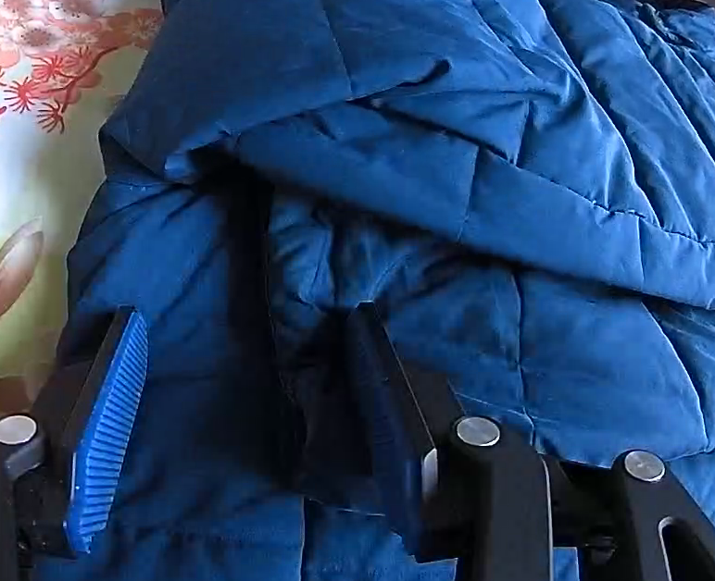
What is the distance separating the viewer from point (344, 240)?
0.122 metres

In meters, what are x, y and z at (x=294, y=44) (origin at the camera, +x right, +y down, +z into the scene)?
(-0.014, -0.058, 0.125)

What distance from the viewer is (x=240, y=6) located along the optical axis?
0.457 feet

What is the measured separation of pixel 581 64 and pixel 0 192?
7.24 inches

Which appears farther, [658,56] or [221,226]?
[658,56]

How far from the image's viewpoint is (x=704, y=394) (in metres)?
0.134

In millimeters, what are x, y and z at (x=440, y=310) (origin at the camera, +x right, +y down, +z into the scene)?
(18, 5, 124)

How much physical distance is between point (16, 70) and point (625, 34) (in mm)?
226

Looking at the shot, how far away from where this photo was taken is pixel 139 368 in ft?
0.357

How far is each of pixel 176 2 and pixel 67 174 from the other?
0.066m

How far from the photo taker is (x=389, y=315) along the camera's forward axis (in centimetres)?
12.2

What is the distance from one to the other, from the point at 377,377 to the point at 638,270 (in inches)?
3.00

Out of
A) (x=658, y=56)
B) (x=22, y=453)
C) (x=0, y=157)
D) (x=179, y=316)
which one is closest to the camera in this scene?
(x=22, y=453)

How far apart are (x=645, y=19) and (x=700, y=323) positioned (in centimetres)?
23.5

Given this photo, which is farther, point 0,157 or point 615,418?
point 0,157

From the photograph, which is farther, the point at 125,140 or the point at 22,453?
the point at 125,140

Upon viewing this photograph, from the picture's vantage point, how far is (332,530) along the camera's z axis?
0.109m

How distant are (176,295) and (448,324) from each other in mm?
59

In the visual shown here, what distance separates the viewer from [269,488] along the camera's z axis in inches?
4.33

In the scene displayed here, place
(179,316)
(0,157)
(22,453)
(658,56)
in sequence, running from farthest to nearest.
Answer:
(658,56), (0,157), (179,316), (22,453)

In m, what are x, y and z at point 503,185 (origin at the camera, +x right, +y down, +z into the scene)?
(0.032, -0.022, 0.122)

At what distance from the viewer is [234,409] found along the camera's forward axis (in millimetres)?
116

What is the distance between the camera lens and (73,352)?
11.3 centimetres
